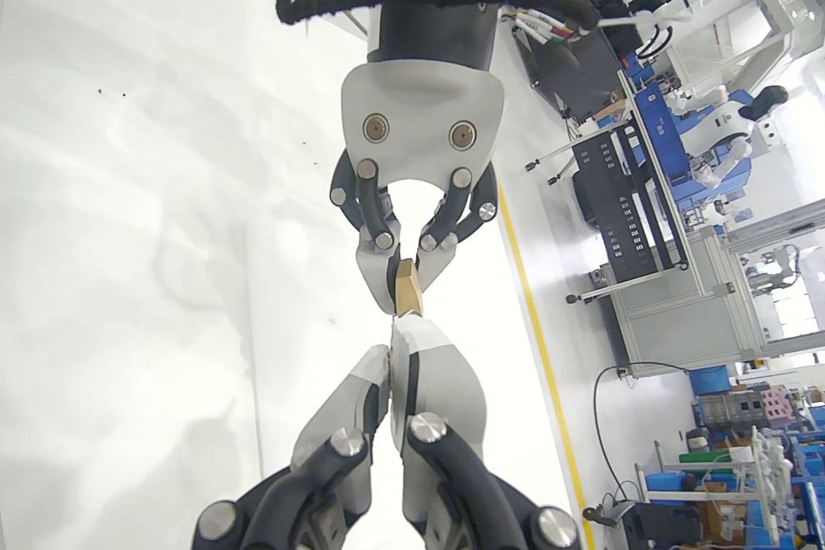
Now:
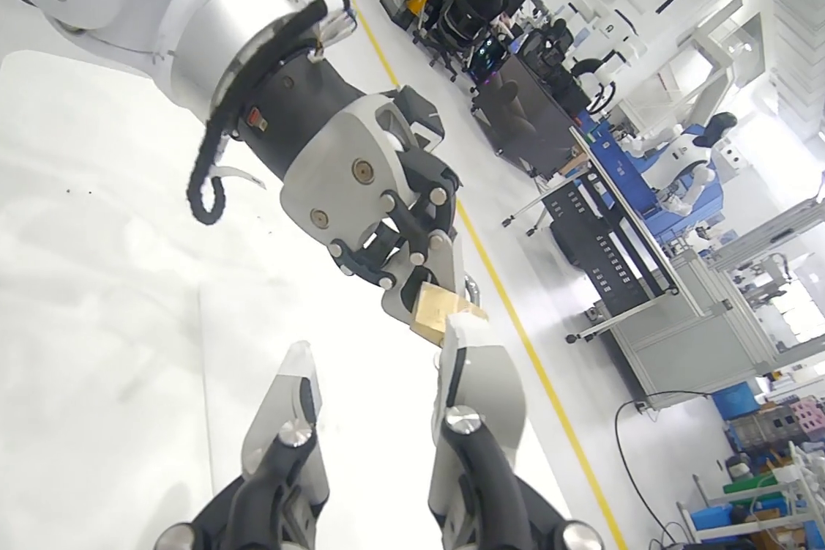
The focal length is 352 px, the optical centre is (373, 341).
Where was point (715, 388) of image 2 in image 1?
[696, 366]
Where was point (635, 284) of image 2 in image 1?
[646, 253]
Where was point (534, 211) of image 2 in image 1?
[560, 158]
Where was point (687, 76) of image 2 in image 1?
[743, 34]
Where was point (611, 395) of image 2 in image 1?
[597, 359]
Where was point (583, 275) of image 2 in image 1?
[596, 235]
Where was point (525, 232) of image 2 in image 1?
[547, 180]
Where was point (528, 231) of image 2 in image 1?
[551, 179]
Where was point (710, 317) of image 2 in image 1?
[710, 297]
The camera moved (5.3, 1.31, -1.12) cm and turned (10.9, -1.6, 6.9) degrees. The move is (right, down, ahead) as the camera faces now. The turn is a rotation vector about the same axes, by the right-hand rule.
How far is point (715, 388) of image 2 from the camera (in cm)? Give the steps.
Match in image 1: (696, 366)
Lens distortion: too large to triangulate
Depth by eye ≈ 239.6 cm
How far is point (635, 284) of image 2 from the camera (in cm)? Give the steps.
Match in image 1: (646, 253)
Lens distortion: small
Without the rotation = (646, 253) rotated by (-10.9, 1.6, -6.9) degrees = (643, 289)
Shift in x = 643 - 635 = 8 px, too small to triangulate
Depth by eye ≈ 239.8 cm
